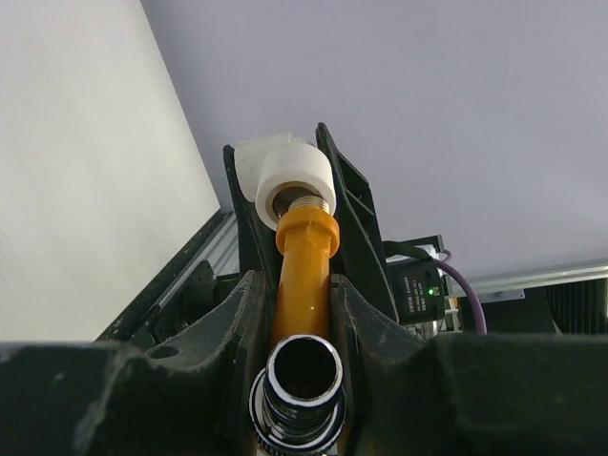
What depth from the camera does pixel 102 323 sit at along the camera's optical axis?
0.456 m

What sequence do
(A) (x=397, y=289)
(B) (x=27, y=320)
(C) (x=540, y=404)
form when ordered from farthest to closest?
(B) (x=27, y=320) > (A) (x=397, y=289) > (C) (x=540, y=404)

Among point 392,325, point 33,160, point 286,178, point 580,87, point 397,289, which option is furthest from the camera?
point 580,87

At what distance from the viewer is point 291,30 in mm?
697

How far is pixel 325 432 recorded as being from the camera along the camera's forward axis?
0.091 meters

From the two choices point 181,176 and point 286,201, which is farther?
point 181,176

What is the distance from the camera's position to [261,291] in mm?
116

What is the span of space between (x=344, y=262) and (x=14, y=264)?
34.4 cm

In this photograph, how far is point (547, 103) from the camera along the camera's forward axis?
2.216 feet

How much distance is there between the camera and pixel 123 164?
21.40 inches

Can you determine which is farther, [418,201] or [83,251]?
[418,201]

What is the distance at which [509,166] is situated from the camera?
2.404 ft

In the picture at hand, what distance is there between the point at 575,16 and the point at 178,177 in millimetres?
728

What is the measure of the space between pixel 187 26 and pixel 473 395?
0.837m

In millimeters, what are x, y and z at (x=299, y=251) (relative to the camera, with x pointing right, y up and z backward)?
(-2, -9, -142)

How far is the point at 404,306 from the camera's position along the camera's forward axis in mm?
300

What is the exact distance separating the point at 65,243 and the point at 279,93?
1.596 feet

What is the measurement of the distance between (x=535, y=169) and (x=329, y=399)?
79.7cm

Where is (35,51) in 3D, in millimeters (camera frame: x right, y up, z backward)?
(-314, 207, -435)

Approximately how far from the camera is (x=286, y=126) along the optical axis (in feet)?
2.538

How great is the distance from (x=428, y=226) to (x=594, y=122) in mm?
350

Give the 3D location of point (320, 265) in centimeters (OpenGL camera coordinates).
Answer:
(0.6, -1.4, -13.8)
